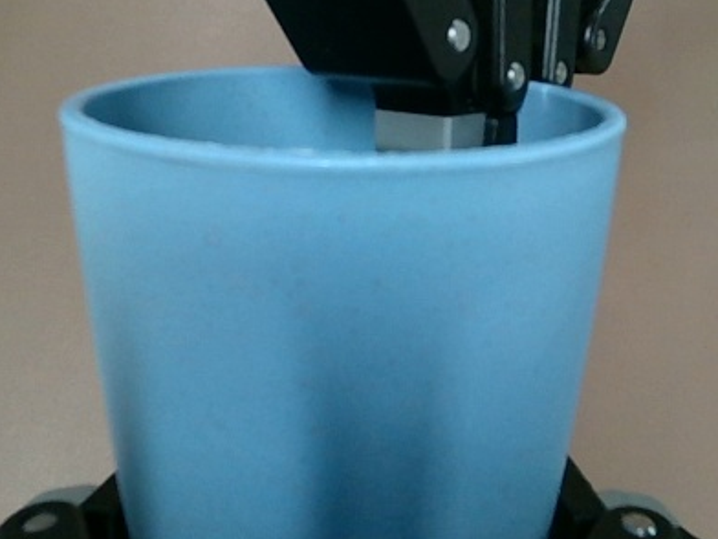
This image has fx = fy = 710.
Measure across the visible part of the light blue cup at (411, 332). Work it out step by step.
Real size ≈ 7.1 cm
Edges: (94, 332), (588, 332)
Size in pixels = 588 - 94 = 494 px
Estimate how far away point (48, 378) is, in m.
0.445
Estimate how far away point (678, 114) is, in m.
0.633
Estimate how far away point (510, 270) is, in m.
0.088
